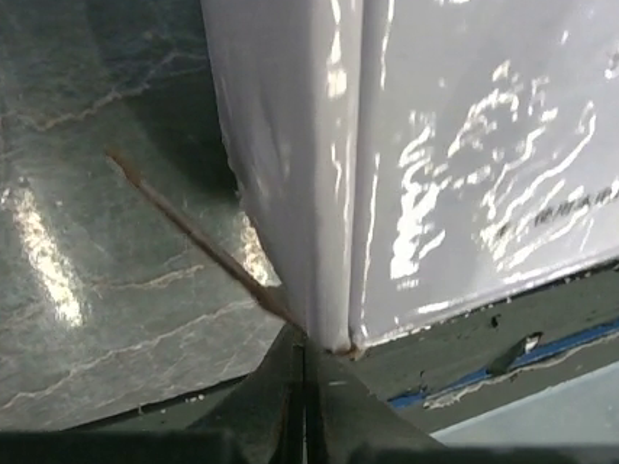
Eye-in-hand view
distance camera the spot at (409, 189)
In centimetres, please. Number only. 7.4
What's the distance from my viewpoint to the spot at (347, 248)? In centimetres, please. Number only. 7.8
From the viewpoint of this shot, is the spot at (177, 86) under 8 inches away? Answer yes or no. yes
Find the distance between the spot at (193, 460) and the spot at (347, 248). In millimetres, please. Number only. 49
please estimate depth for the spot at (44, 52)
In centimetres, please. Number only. 10.4
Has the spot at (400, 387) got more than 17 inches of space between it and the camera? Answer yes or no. no
